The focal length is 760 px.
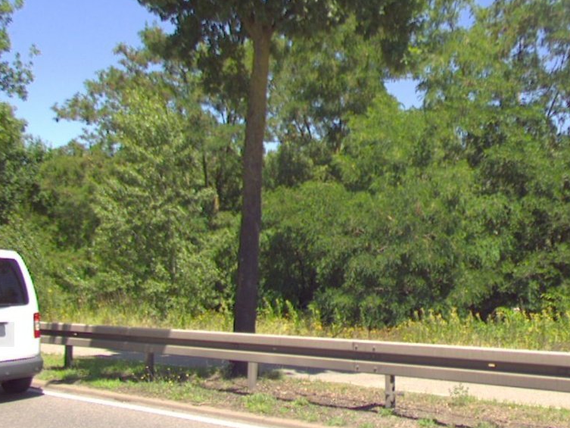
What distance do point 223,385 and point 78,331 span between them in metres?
1.89

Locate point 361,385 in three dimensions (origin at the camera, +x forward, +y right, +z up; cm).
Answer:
(979, 102, -219)

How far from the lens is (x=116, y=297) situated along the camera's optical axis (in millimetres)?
23674

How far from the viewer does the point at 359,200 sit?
2025 centimetres

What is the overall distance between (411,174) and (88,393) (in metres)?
13.2

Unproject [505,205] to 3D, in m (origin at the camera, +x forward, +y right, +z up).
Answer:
(19.72, 5.87, 0.22)

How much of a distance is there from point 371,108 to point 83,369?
16.2m

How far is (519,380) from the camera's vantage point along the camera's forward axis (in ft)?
19.5

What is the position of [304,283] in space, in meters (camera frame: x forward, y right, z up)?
(29.90, 0.82, -2.69)

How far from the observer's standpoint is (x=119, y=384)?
386 inches

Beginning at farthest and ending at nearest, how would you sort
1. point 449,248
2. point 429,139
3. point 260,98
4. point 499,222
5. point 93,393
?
1. point 429,139
2. point 499,222
3. point 449,248
4. point 260,98
5. point 93,393

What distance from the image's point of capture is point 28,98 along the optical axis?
60.4 feet

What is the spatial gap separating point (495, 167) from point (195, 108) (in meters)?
13.4

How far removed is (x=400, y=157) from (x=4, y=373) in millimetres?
13867

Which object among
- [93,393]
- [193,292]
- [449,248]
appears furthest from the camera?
[193,292]

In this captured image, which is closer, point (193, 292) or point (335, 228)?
point (335, 228)

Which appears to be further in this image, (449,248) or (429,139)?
(429,139)

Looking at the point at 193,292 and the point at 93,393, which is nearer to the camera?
the point at 93,393

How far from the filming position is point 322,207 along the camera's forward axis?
19.1 metres

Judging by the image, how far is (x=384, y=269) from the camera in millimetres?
18073

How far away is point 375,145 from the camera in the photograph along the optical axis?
869 inches

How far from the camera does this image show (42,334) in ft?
26.9

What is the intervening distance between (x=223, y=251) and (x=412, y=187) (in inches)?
395
